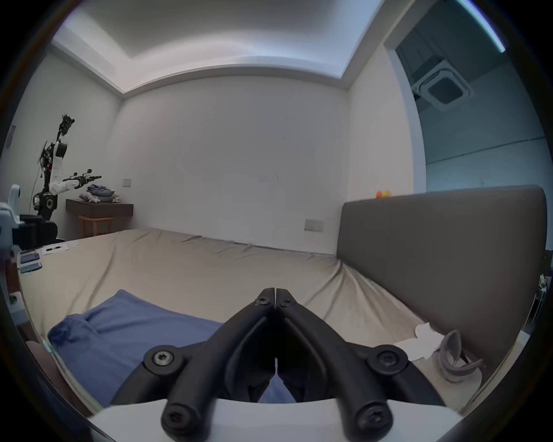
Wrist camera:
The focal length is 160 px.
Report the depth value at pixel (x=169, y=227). 1.47 m
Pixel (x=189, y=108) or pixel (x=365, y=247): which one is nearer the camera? Pixel (x=365, y=247)
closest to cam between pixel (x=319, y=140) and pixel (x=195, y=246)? Pixel (x=195, y=246)
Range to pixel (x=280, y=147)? 1.43 m
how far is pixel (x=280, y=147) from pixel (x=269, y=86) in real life 0.79 m
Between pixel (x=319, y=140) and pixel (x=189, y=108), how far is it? 1.48 m
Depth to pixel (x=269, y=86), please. 1.39 m
